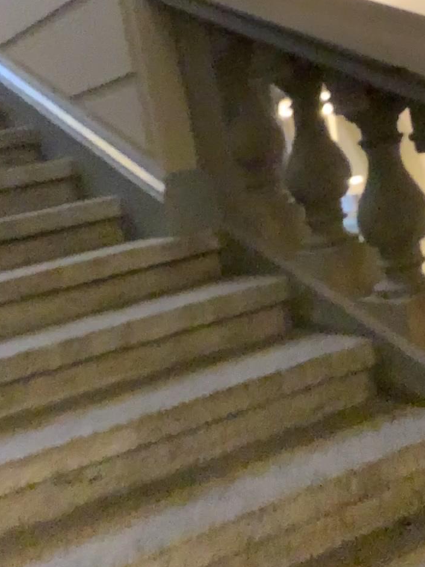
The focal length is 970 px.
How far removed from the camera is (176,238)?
2.92 m

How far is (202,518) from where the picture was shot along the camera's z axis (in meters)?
1.84

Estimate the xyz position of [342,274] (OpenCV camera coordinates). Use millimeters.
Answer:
(337, -23, 2522)

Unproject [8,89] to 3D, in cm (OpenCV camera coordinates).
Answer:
(-79, -75, 373)

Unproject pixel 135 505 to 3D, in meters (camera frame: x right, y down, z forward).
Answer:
(-0.16, 0.46, 2.02)

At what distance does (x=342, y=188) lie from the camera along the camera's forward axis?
2538 mm

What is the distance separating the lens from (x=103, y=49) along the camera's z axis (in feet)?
10.3

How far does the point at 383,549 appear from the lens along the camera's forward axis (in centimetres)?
192

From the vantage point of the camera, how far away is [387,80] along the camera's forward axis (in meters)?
2.07

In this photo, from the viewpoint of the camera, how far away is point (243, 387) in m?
2.23

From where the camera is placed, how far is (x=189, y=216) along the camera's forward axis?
9.64 feet

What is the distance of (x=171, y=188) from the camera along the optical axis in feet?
9.71

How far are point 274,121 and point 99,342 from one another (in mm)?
786
